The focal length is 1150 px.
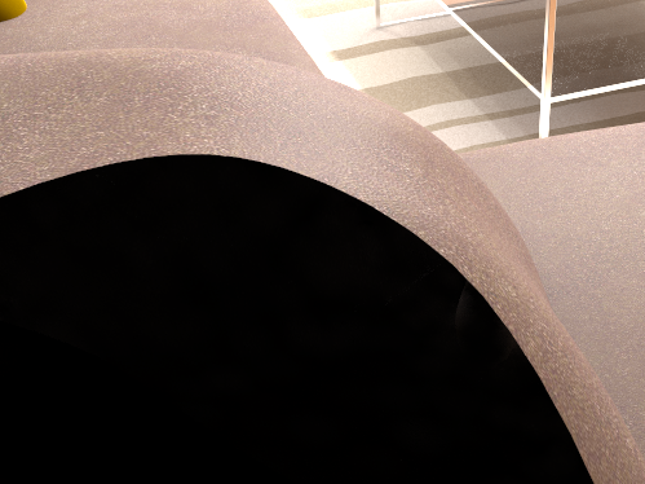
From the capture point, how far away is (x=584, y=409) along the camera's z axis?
89 centimetres

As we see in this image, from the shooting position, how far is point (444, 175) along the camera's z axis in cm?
107

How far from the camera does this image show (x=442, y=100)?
3.03 m

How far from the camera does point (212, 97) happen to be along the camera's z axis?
1.01 meters

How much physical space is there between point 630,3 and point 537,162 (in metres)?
1.36

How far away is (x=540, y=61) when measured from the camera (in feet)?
8.46

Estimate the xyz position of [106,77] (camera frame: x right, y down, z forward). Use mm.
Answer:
(-197, -150, 1069)

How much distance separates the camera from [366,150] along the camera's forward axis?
992 millimetres

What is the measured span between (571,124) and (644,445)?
1.86 m

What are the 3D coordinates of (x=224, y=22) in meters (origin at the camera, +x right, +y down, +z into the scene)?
(-0.18, -0.39, 2.10)

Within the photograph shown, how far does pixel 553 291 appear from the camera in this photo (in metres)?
1.32

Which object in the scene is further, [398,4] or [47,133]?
[398,4]

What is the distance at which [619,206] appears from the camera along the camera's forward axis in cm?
148

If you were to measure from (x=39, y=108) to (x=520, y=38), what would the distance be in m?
1.84

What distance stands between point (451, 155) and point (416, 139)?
0.08 meters

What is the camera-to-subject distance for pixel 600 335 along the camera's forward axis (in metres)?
1.24

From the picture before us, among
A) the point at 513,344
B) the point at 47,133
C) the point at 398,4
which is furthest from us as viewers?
the point at 398,4

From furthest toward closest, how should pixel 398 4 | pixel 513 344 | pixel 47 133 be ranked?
1. pixel 398 4
2. pixel 513 344
3. pixel 47 133

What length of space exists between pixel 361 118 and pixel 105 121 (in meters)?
0.24

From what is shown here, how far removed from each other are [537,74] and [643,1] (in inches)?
19.1

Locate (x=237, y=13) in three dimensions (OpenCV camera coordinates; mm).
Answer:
(-156, -418, 2143)

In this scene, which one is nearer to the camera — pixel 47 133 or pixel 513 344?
pixel 47 133
